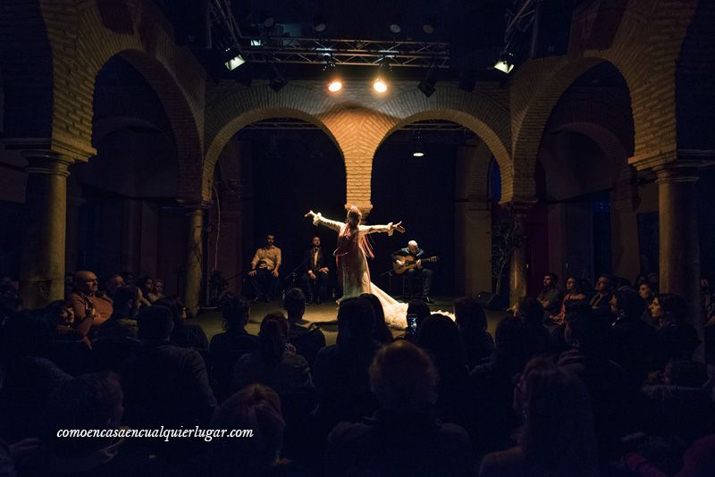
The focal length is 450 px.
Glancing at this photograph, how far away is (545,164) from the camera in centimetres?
1207

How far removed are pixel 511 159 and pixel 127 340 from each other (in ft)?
24.5

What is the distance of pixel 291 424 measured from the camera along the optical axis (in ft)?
7.16

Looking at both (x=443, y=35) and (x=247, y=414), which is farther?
(x=443, y=35)

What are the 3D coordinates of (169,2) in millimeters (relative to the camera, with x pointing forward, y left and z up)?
(6004, 2521, 3168)

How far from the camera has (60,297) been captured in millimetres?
4547

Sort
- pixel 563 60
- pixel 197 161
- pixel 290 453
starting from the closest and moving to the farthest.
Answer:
pixel 290 453, pixel 563 60, pixel 197 161

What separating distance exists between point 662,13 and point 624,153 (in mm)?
5432

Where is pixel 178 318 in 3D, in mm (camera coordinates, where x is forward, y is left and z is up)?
(3609, 1444, -644)

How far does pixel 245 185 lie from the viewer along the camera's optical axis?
1237 cm

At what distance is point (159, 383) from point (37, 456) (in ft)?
2.43

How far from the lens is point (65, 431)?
142 cm

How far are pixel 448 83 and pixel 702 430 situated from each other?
7.35m

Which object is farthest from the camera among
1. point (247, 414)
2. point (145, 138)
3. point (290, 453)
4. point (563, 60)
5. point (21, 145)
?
point (145, 138)

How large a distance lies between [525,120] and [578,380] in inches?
293

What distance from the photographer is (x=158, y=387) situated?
7.22 ft

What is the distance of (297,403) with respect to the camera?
2264mm

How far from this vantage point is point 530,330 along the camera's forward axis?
8.76 feet

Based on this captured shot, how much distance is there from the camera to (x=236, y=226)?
11.9 meters

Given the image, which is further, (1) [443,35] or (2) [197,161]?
(2) [197,161]

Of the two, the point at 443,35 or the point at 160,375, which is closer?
the point at 160,375

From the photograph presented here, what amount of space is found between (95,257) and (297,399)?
1075cm

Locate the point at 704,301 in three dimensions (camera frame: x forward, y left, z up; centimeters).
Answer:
(570, -442, -80)
